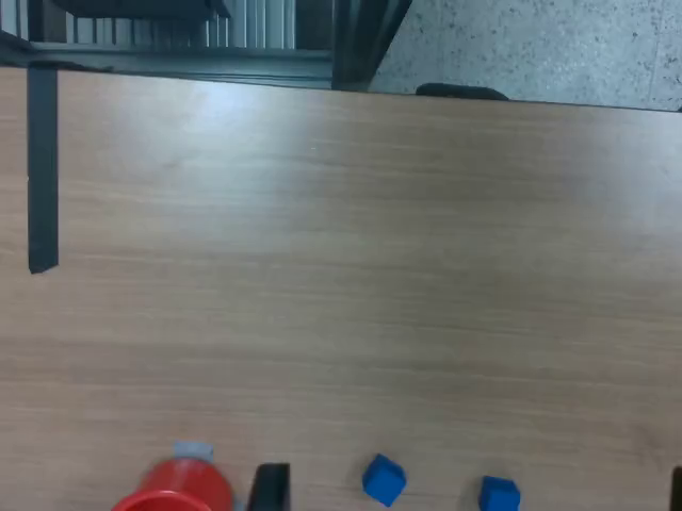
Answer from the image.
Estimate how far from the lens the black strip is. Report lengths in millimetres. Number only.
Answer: 506
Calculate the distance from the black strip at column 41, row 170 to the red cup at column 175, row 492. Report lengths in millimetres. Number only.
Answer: 263
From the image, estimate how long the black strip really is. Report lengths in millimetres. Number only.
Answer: 156
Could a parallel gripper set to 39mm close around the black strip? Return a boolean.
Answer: True
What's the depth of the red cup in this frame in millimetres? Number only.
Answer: 469
